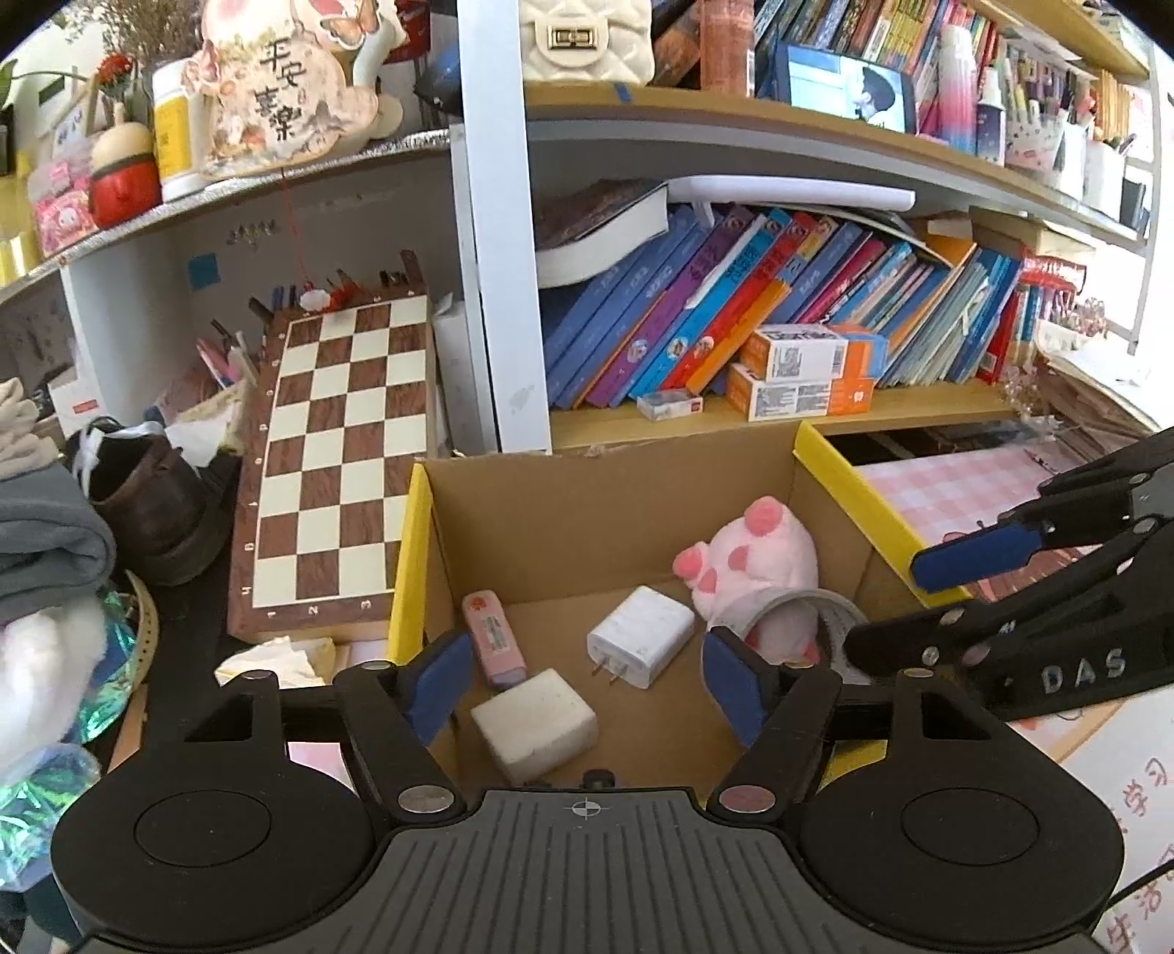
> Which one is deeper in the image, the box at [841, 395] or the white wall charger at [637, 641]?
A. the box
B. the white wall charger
A
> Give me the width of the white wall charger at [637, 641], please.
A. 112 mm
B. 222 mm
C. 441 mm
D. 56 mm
D
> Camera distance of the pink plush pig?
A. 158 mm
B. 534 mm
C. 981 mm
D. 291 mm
D
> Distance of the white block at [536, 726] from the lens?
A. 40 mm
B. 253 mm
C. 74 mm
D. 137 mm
B
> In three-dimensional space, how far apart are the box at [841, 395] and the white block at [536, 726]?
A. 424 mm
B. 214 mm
A
